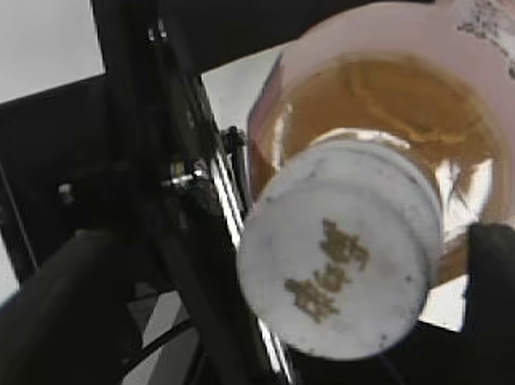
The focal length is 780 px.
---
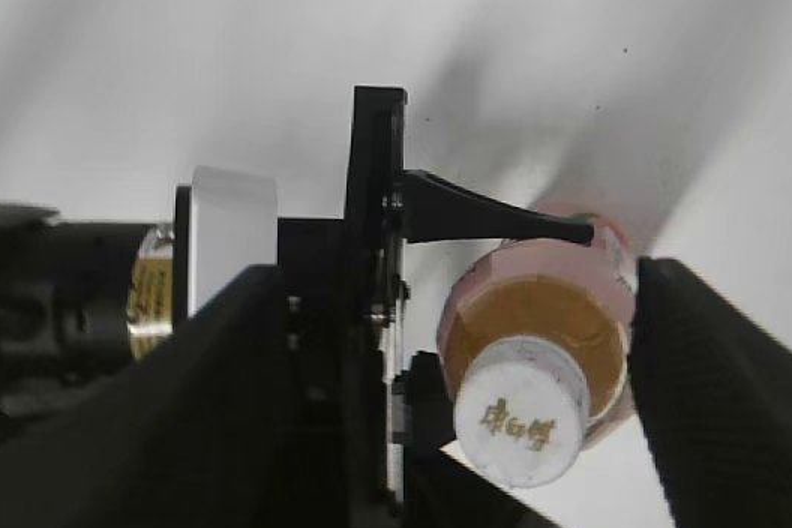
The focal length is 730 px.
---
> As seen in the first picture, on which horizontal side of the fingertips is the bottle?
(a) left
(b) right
b
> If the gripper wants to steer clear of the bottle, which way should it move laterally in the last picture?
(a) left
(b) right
a
